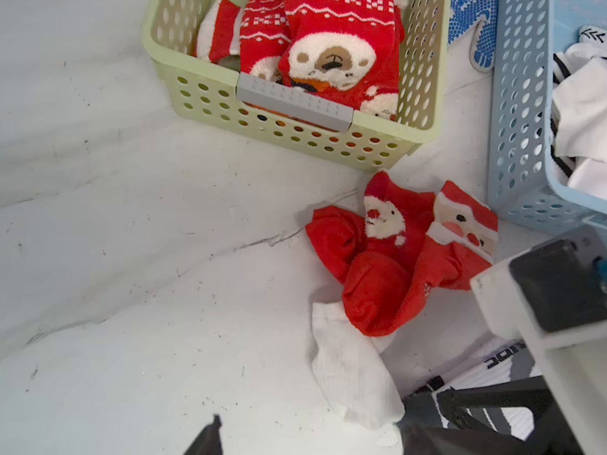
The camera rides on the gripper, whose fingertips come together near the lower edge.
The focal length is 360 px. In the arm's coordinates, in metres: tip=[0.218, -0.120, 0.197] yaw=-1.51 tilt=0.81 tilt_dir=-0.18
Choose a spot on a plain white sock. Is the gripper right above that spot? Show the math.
Plain white sock: pixel (354, 372)
Where the gripper would land: (258, 395)
Error right in the picture ≈ 0.064 m
Error up in the picture ≈ 0.016 m
Picture right, in the arm's axes = (cos(yaw), sin(yaw)) = (cos(-1.51), sin(-1.51)) = (0.061, -0.998)
Picture up, in the arm's axes = (-sin(yaw), cos(yaw)) = (0.998, 0.061)
Move = error right * picture right + error up * picture up = 0.064 * (0.061, -0.998) + 0.016 * (0.998, 0.061) = (0.020, -0.063) m
New position = tip + move = (0.218, -0.120) + (0.020, -0.063) = (0.238, -0.183) m
Length of the move = sqrt(0.020^2 + (-0.063)^2) = 0.066 m
Lined up (within 0.02 m)? 0.066 >= 0.02, so no
